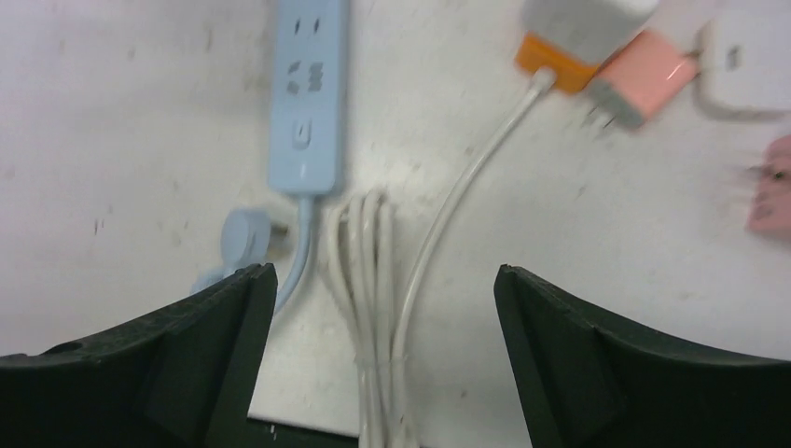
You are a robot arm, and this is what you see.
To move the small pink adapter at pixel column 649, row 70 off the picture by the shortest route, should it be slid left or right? Right.
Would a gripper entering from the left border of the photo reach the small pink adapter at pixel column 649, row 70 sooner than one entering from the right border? No.
